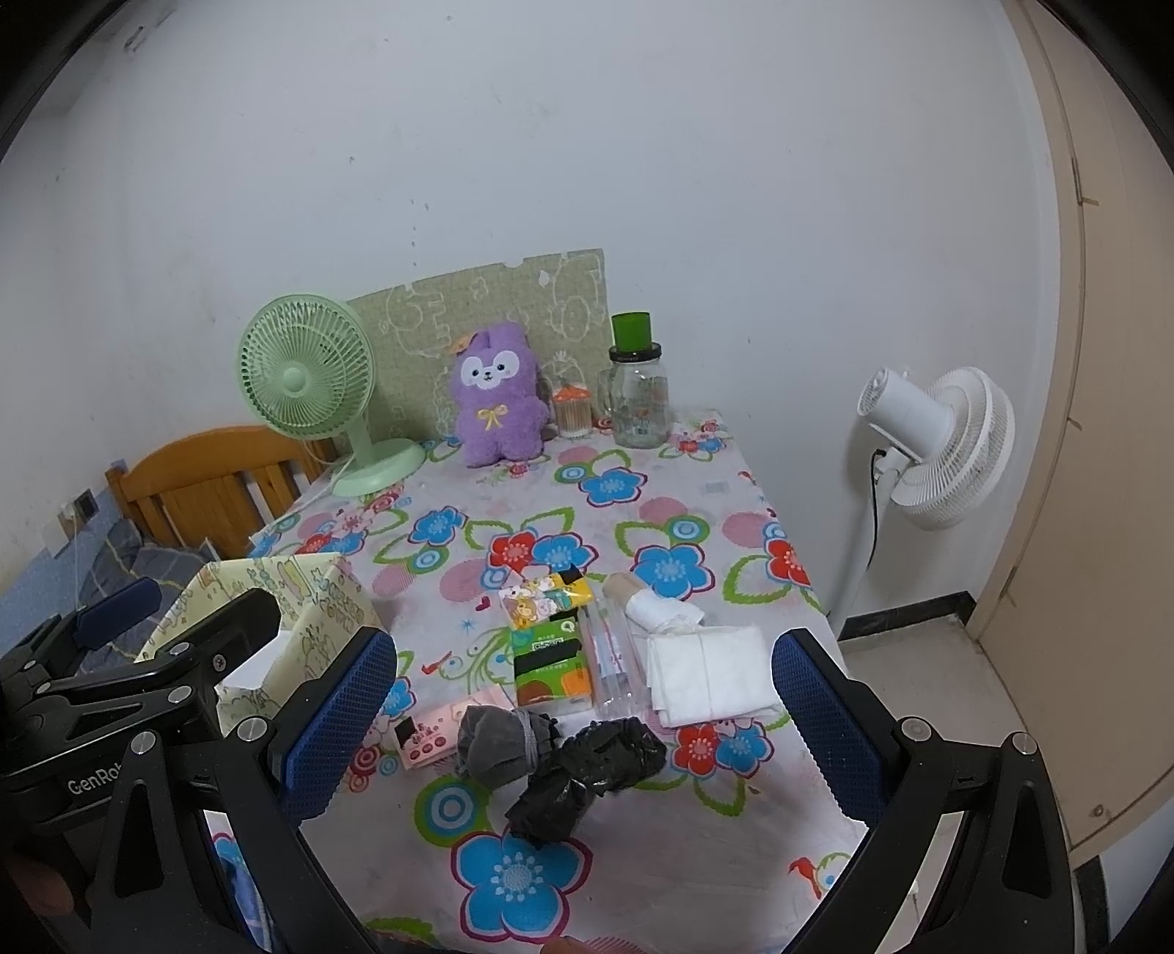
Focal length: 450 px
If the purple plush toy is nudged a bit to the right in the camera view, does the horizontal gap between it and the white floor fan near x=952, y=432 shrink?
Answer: Yes.
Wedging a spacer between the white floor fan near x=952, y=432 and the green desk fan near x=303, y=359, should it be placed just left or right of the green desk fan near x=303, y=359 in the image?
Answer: Right.
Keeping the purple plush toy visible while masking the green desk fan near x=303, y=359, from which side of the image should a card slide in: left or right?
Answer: Left.
